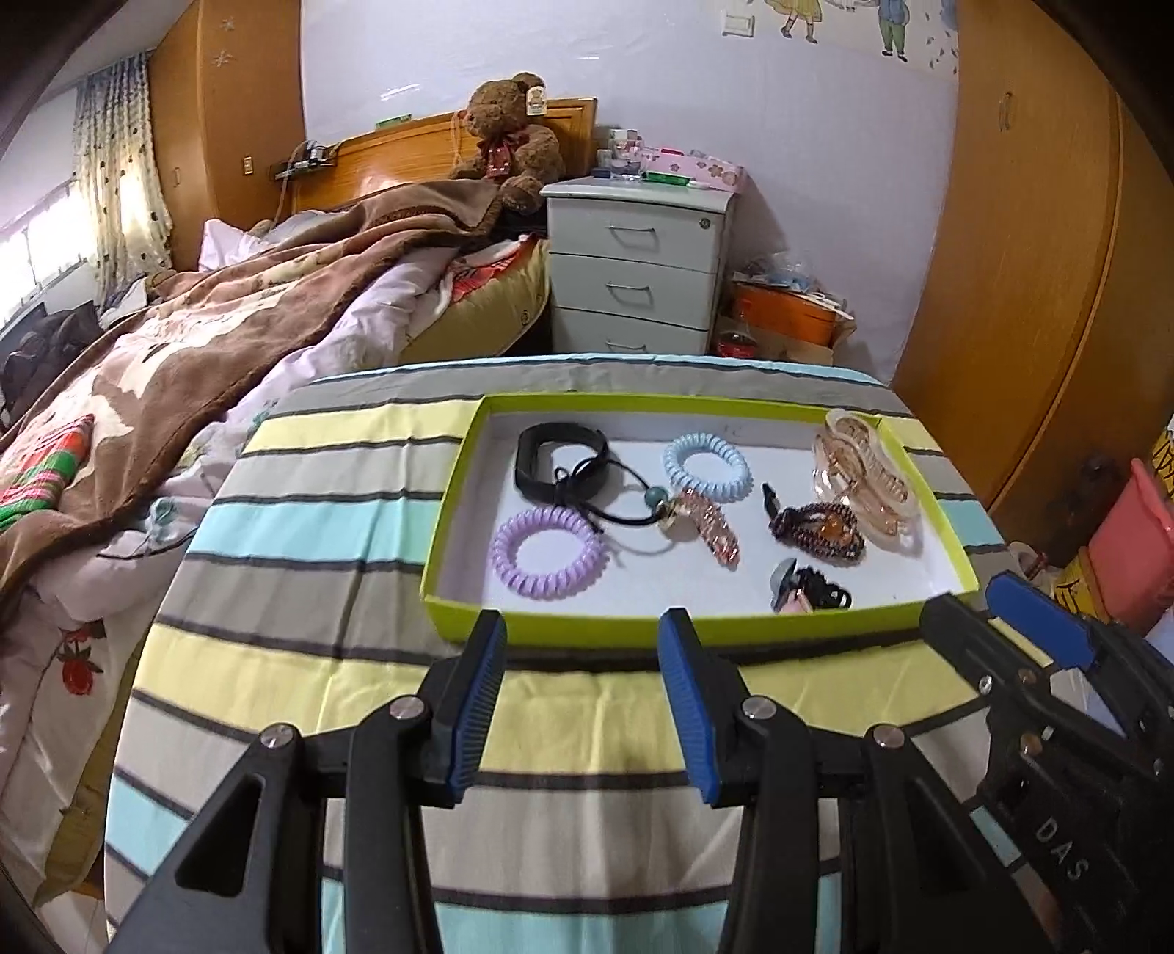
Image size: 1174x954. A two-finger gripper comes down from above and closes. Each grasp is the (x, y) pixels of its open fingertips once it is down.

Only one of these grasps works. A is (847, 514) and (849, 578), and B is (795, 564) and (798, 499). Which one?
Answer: B

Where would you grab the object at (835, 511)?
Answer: [[781, 490], [863, 592]]

